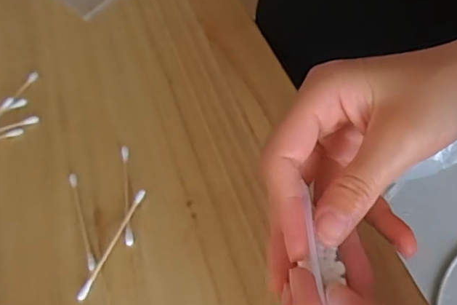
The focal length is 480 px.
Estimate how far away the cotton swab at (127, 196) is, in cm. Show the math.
Opposite edges: (124, 145), (129, 247)
Physical size ≈ 6.6 cm
Size in the image = sqrt((129 - 124)^2 + (247 - 145)^2) = 102 px
Depth = focal length * physical size / size in the image = 480 * 6.6 / 102 = 31.1 cm
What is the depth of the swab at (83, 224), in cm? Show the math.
Opposite edges: (72, 173), (93, 271)
Physical size ≈ 6.3 cm
Size in the image = sqrt((93 - 72)^2 + (271 - 173)^2) = 100 px
Depth = focal length * physical size / size in the image = 480 * 6.3 / 100 = 30.2 cm
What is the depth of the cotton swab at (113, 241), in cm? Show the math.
Opposite edges: (144, 189), (78, 301)
Physical size ≈ 7.9 cm
Size in the image = sqrt((144 - 78)^2 + (301 - 189)^2) = 130 px
Depth = focal length * physical size / size in the image = 480 * 7.9 / 130 = 29.2 cm
